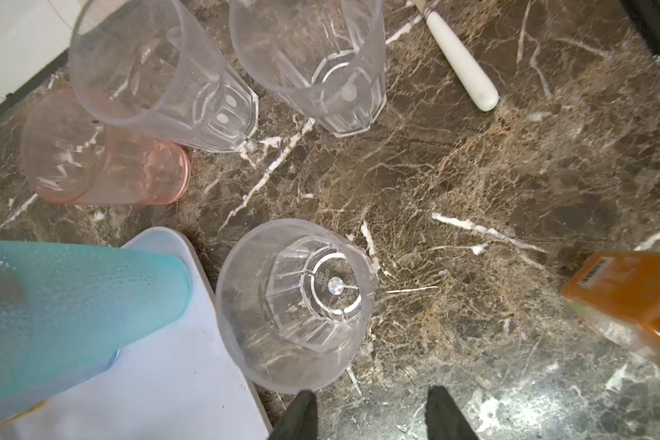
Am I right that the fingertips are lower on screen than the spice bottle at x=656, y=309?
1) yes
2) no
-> 1)
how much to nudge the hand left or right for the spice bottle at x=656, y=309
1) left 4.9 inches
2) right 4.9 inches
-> 2)
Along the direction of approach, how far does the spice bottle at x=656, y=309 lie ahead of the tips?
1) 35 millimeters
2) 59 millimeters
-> 1)
